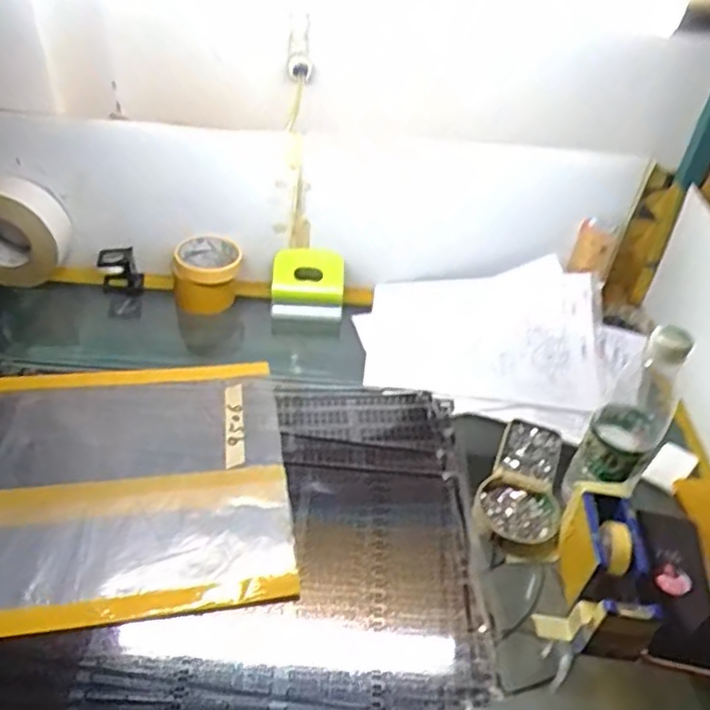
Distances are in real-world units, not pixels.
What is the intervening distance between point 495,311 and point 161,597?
0.573 meters

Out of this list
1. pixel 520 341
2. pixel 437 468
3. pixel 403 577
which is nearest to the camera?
pixel 403 577

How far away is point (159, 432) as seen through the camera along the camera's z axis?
75.6cm

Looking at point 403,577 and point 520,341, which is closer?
point 403,577

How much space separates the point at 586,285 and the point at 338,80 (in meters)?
0.458

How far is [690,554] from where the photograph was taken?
64.2cm

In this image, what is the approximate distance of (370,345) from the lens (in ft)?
2.906

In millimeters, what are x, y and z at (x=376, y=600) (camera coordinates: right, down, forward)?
(20, 224, 591)

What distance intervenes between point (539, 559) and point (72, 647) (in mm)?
434

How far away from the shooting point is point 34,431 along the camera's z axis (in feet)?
2.450

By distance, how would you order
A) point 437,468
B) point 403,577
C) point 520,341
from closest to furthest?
1. point 403,577
2. point 437,468
3. point 520,341

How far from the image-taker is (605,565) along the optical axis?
553 mm

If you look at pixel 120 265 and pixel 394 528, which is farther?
pixel 120 265

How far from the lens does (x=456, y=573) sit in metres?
0.616

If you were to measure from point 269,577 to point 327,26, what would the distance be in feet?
2.369

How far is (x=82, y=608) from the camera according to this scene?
0.570 metres

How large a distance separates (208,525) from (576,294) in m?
0.572

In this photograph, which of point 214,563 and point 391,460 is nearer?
point 214,563

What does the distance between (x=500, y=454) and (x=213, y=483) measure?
31.9cm

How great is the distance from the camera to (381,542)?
2.099 feet

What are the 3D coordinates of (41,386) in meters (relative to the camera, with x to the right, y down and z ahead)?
(-0.387, 0.039, 0.799)

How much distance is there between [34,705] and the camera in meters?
0.507

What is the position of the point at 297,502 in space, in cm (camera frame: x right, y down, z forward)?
(-6.0, 15.4, 67.6)
